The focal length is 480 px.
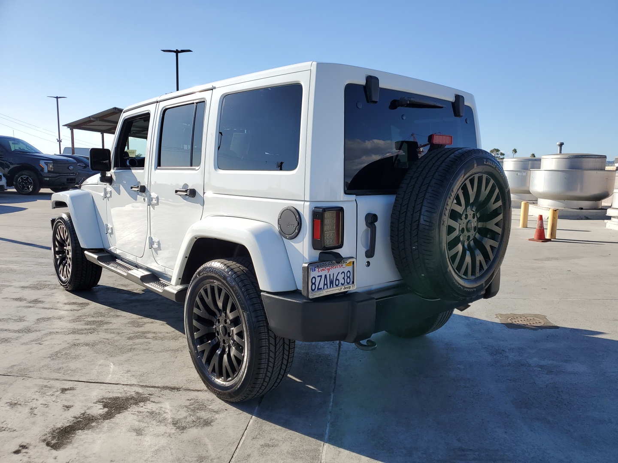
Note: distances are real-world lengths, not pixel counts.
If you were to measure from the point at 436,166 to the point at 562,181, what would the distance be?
13587mm

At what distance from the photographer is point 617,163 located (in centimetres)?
1619

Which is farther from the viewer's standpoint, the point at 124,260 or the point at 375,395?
the point at 124,260

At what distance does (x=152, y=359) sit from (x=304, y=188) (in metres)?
2.10

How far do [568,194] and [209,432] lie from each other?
47.7 ft

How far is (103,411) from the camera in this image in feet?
9.73

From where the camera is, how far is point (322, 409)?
305cm

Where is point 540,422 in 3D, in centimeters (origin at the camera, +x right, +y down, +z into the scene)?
(141, 117, 291)

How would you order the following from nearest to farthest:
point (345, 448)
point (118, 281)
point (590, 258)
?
point (345, 448)
point (118, 281)
point (590, 258)

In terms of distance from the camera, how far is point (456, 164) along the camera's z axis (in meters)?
2.72

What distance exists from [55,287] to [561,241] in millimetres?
9315

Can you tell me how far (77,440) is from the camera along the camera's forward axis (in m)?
2.66

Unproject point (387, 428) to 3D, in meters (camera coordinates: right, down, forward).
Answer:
(0.47, 1.17, 2.83)

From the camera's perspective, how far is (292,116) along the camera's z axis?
278cm

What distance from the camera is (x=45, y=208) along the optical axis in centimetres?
1415

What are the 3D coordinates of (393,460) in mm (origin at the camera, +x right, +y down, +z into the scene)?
(448, 1213, 2518)

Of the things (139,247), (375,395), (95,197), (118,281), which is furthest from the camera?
(118,281)

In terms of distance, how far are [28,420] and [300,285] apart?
183cm

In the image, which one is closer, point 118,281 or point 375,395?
point 375,395

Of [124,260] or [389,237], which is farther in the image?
[124,260]

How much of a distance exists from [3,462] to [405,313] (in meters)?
2.38

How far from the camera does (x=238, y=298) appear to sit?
2.84 metres

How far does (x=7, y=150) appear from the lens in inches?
691
